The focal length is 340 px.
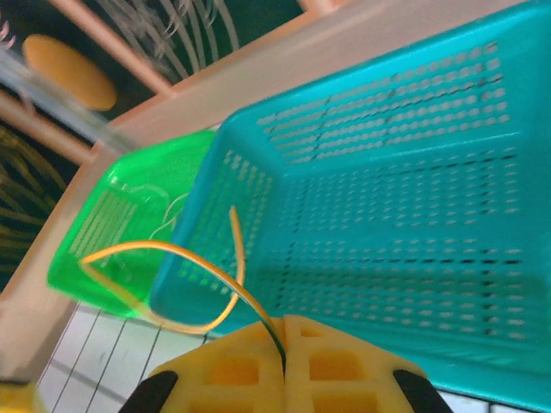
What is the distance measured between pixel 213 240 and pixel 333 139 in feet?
0.593

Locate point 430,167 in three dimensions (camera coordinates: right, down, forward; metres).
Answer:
(0.156, -0.043, 0.339)

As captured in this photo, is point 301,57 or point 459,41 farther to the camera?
point 301,57

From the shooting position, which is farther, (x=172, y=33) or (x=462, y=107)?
(x=172, y=33)

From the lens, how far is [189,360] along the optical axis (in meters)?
0.068

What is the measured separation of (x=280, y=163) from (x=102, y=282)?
395 mm

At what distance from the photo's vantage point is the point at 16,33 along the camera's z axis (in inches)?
24.13

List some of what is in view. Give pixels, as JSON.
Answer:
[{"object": "yellow cable", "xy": [164, 253]}]

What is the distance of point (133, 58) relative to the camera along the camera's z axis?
0.591 metres

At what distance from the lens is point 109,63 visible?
2.024 ft

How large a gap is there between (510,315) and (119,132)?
0.837m

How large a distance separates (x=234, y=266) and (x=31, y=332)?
1.807 feet

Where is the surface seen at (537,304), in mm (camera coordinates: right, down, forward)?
(181, 65, 232)

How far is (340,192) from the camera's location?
0.395 meters

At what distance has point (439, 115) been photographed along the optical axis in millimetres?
321

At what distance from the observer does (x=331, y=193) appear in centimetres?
40.6

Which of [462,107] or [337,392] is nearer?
[337,392]

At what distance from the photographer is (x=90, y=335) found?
0.584 m
